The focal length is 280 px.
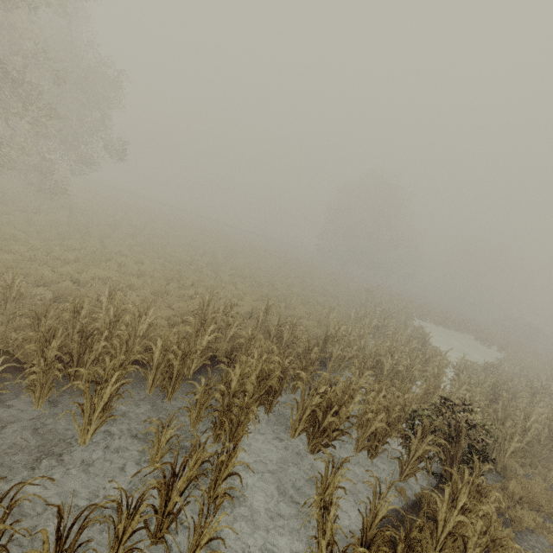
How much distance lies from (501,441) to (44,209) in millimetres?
25248

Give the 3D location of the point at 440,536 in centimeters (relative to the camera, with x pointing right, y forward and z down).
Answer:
(279, 472, 443)

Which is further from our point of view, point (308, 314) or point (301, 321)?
point (308, 314)

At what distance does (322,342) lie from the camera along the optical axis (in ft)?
35.7

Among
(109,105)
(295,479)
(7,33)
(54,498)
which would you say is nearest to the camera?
(54,498)

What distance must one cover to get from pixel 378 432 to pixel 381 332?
35.3 feet

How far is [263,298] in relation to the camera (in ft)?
52.6

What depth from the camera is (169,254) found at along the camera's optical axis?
16.6 metres

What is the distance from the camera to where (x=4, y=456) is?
4426 mm

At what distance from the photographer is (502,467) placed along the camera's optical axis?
8.30m

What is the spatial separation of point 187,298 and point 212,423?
22.7ft

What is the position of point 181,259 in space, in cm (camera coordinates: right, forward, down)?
(-617, 1786, -109)

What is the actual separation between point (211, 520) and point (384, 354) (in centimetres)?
935

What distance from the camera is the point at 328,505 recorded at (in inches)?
167

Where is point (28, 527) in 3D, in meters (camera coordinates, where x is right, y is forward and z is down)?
(-3.39, 3.78, 3.43)

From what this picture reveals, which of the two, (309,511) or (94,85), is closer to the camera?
(309,511)

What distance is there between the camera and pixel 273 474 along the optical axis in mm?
5875

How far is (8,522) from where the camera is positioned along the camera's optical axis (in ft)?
12.3

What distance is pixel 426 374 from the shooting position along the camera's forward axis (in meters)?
11.3

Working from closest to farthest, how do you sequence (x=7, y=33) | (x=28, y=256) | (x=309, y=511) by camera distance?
(x=309, y=511)
(x=28, y=256)
(x=7, y=33)
